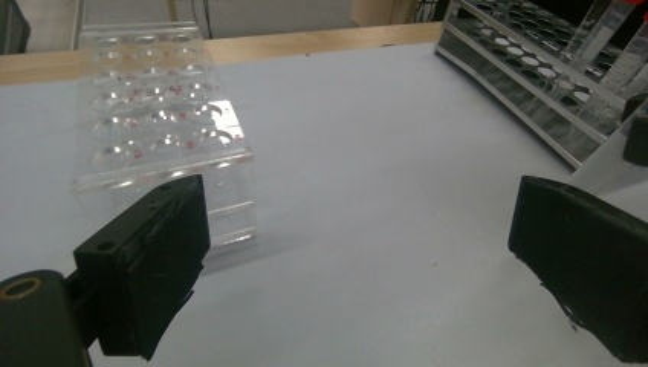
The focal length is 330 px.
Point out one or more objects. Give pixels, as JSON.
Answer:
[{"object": "clear acrylic rack", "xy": [161, 130]}]

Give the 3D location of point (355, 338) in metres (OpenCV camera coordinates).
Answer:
(0.017, 0.085, 0.182)

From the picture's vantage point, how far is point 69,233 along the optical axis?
0.663 ft

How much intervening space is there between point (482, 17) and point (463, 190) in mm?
219

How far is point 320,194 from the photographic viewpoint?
249 mm

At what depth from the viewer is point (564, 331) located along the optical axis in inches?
7.90

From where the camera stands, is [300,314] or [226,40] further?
[226,40]

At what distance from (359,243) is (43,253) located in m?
0.190

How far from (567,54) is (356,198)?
0.251 m

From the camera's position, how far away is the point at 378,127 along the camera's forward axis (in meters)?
0.315

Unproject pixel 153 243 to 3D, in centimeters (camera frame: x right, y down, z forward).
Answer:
(-3.4, 1.2, 6.6)

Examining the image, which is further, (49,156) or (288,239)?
(49,156)

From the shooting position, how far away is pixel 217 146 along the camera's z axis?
168 millimetres

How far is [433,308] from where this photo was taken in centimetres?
20.0

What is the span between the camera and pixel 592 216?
0.072 meters

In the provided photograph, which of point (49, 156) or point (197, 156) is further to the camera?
point (49, 156)

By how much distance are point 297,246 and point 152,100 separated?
12.4cm

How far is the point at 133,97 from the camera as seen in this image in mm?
191
